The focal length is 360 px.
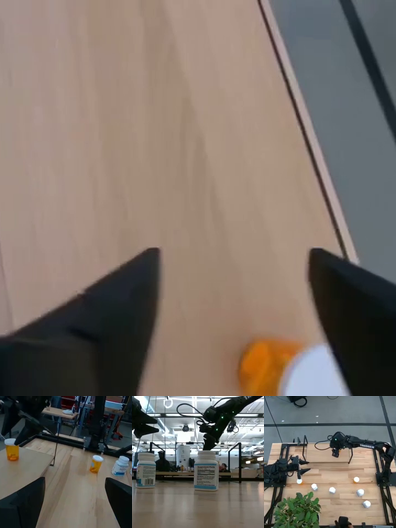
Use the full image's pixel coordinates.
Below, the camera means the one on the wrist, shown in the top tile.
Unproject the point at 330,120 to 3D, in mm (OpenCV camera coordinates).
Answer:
(497, -290, 1322)

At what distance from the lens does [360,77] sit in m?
1.409

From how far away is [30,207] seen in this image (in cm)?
19.5

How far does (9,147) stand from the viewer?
7.93 inches

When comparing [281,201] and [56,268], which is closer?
[56,268]

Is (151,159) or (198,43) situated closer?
(151,159)

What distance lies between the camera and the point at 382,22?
151.6cm

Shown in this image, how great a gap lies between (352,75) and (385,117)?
215 millimetres

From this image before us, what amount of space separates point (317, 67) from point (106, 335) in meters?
1.499

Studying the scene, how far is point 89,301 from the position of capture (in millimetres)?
71

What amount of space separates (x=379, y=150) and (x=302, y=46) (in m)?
0.499

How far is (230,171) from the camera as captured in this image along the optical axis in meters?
0.226

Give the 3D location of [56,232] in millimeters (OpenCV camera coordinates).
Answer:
(-77, 19, 195)

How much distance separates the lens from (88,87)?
0.723 feet

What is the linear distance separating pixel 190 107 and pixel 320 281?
16.2 cm

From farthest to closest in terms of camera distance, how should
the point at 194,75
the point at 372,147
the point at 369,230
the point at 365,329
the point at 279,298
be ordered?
the point at 372,147 > the point at 369,230 > the point at 194,75 > the point at 279,298 > the point at 365,329

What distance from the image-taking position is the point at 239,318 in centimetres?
20.3
